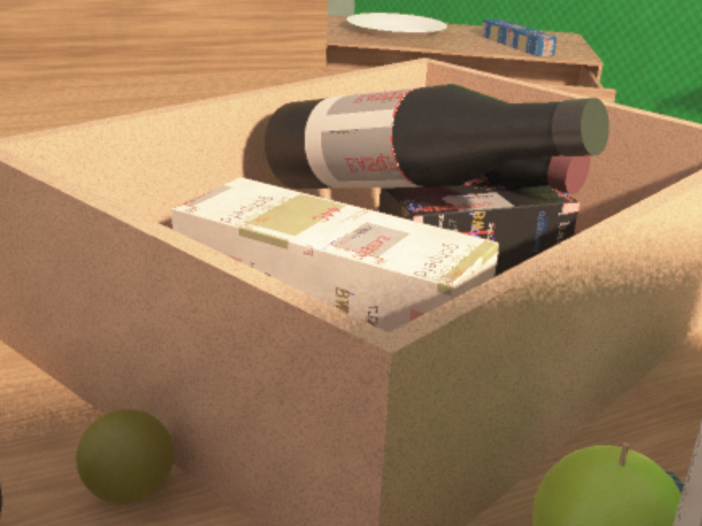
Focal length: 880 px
Between the bottle at pixel (423, 137) and point (554, 315), the distance is 5.8 inches.
Of point (554, 315) and point (396, 200), nearest the camera position is point (554, 315).
Point (175, 510) sits 15.9 inches from the camera.
Of point (150, 237) and the bottle at pixel (423, 137), the one sitting further away is the bottle at pixel (423, 137).
The vector from point (175, 510) to point (263, 202) has a length of 7.1 inches.
In terms of distance to the camera, between point (373, 231) and point (328, 450) the larger belongs to point (373, 231).
The camera sees point (263, 202) at a depth of 19.7 inches.
